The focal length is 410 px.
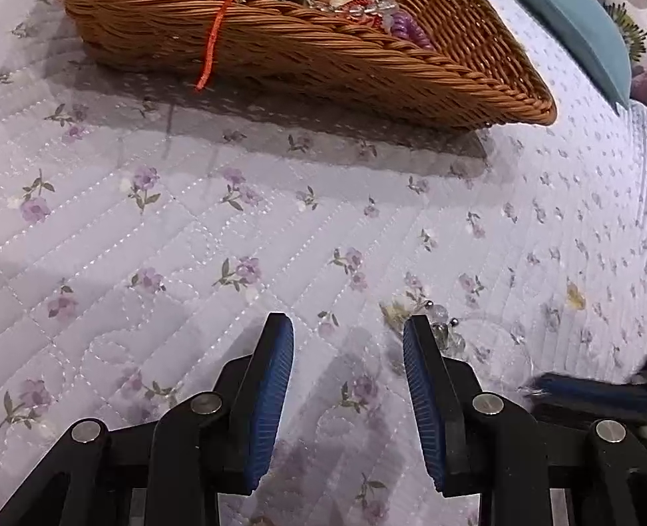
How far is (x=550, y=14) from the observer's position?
55.7 cm

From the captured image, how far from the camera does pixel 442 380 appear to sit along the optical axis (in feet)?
0.296

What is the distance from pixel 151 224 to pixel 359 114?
132 mm

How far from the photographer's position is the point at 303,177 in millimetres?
172

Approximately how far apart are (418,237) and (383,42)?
9.1cm

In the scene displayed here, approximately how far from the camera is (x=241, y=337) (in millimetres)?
127

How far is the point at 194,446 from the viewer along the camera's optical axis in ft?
0.233

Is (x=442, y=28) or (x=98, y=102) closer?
(x=98, y=102)

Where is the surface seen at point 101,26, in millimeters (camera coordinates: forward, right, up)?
(116, -83, 82)

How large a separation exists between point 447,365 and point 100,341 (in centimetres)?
9.4

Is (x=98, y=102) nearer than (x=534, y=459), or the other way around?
(x=534, y=459)

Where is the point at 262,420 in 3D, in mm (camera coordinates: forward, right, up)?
(85, -14, -35)

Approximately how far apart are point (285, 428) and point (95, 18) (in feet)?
0.501

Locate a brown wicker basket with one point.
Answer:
(374, 76)

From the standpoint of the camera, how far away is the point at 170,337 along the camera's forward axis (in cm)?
11.6

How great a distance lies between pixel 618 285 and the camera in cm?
28.3

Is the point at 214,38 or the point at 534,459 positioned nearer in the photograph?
the point at 534,459

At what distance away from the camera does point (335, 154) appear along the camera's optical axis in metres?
0.189

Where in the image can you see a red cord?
[213, 36]
